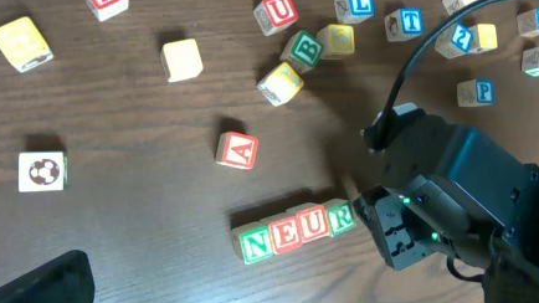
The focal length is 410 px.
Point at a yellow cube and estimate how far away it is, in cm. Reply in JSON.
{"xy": [280, 83], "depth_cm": 39.5}
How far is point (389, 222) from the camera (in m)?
0.340
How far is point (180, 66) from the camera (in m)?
0.360
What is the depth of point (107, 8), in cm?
34.7
